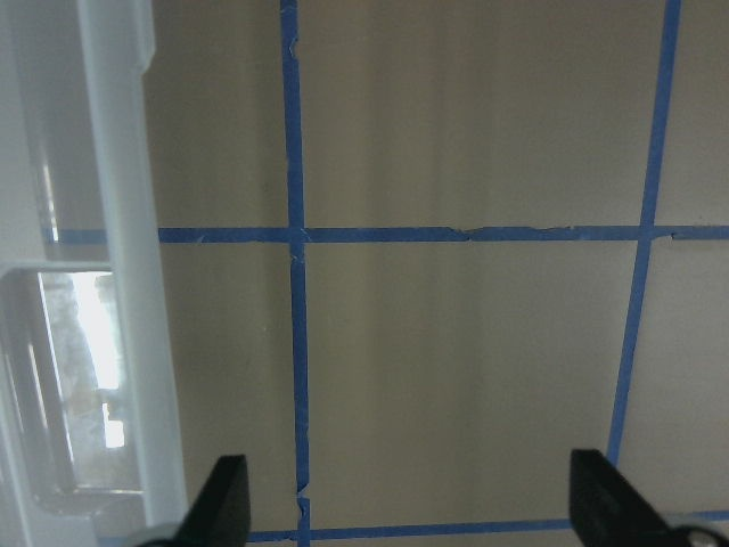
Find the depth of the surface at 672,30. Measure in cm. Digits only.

32.9

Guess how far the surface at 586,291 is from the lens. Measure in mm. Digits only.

374

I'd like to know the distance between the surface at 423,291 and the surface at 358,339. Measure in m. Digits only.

0.057

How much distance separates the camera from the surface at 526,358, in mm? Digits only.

385

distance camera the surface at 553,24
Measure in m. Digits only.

0.324

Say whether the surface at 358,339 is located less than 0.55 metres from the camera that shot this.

Yes

